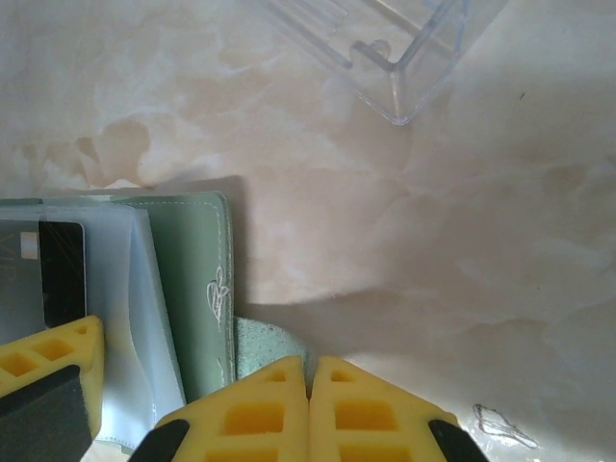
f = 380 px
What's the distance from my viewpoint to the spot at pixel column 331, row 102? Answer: 11.5 centimetres.
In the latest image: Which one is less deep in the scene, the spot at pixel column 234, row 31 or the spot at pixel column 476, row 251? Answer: The spot at pixel column 476, row 251.
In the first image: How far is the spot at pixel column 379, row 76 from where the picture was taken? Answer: 10.9 centimetres.
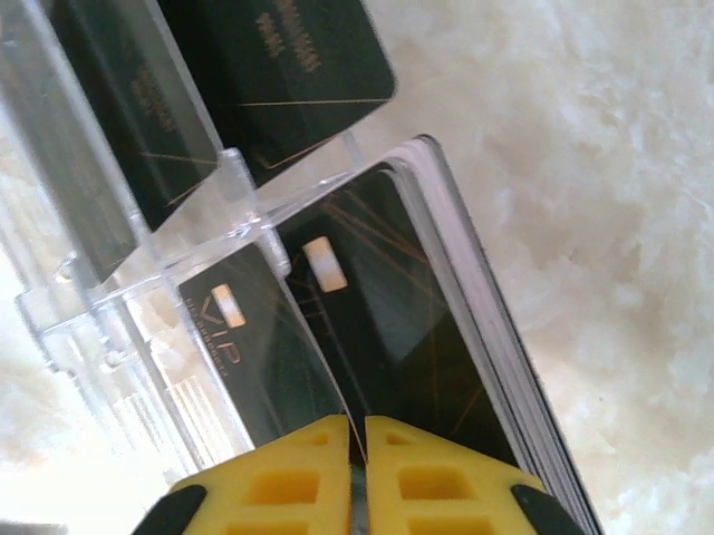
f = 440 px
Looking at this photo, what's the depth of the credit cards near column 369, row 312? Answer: 8.3 centimetres.
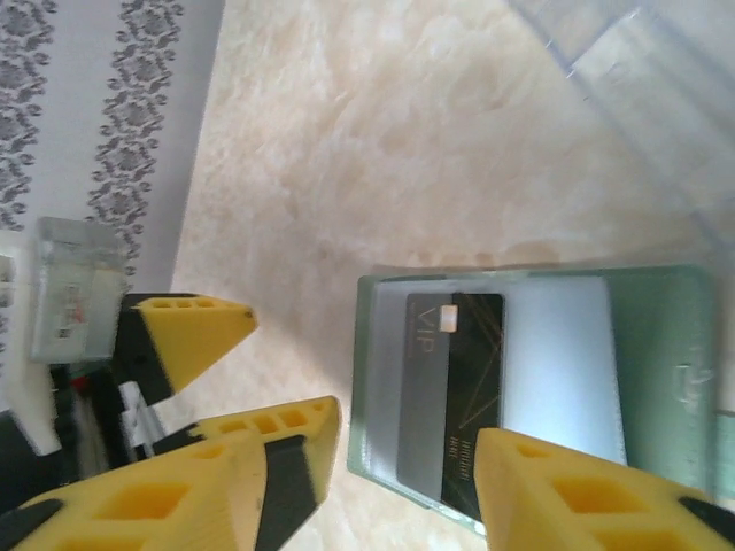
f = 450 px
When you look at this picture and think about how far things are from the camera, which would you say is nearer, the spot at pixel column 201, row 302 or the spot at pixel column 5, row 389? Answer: The spot at pixel column 5, row 389.
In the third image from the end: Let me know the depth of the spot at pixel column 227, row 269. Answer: 12.7 centimetres.
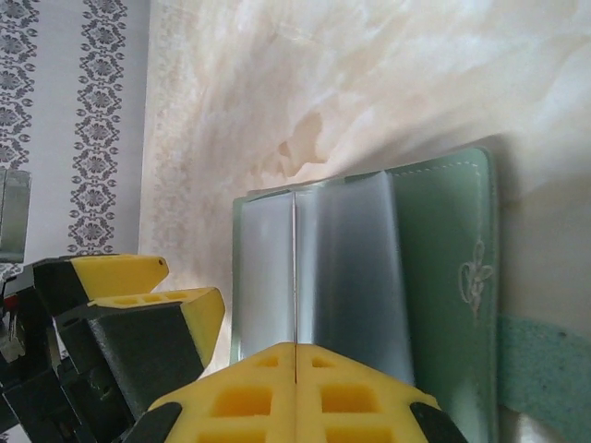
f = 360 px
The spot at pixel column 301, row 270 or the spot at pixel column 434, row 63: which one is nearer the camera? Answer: The spot at pixel column 434, row 63.
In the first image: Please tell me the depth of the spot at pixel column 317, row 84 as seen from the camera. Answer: 11.7 centimetres.
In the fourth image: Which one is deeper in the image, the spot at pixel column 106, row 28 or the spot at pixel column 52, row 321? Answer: The spot at pixel column 106, row 28.
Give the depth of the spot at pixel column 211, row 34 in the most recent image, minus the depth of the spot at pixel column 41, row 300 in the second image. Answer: 15.1 centimetres.
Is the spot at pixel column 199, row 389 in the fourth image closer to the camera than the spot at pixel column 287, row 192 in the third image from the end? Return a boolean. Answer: True
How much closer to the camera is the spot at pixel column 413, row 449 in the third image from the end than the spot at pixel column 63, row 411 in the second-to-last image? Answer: 9.2 centimetres.
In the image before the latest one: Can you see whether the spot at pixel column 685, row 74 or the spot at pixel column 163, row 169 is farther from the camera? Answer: The spot at pixel column 163, row 169.
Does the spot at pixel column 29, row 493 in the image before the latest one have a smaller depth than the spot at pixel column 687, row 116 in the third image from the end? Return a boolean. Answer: True
